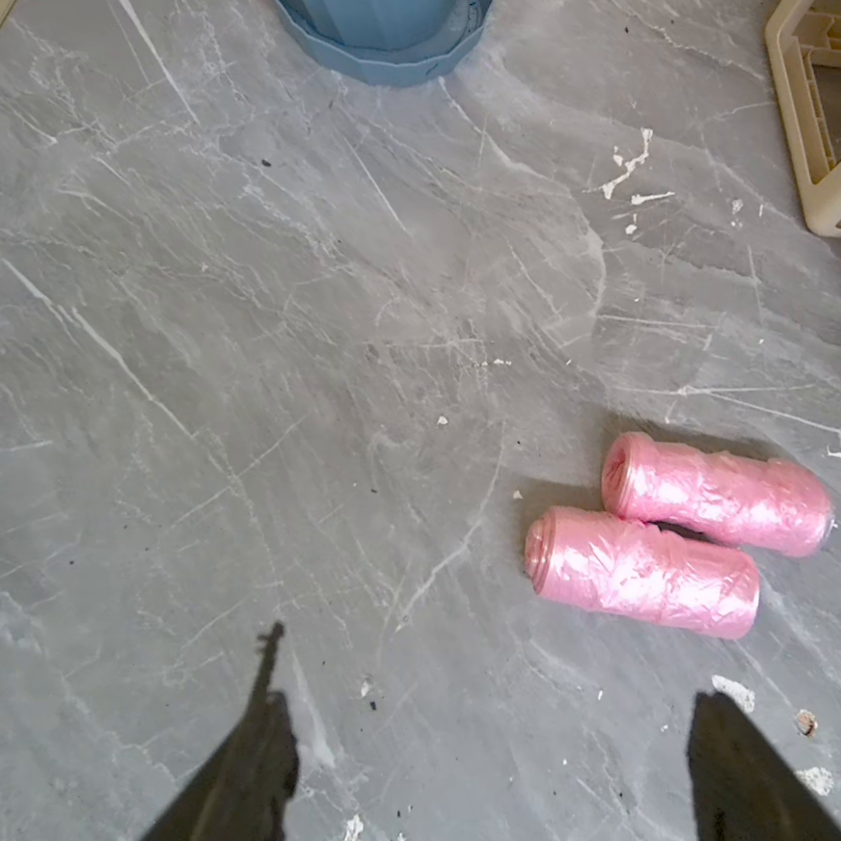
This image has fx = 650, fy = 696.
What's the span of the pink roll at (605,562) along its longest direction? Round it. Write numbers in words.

Ten centimetres.

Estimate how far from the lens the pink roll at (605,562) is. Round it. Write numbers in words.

Twenty-eight centimetres.

